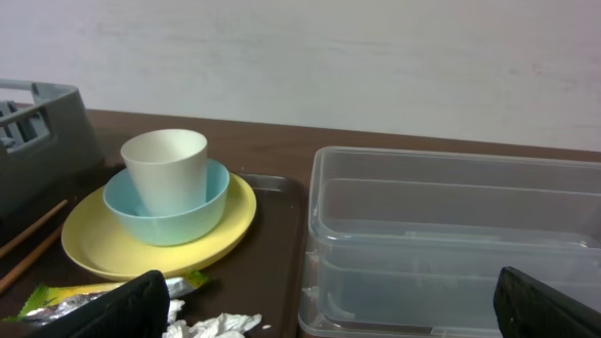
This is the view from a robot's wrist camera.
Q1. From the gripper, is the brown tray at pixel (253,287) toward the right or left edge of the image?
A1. left

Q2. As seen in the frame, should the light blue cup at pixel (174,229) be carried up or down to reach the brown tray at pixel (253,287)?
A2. down

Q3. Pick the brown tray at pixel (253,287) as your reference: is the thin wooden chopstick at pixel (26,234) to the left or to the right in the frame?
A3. left

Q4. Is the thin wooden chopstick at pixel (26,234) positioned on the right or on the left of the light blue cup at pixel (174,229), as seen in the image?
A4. left

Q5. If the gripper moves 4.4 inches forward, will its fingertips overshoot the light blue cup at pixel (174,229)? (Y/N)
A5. N

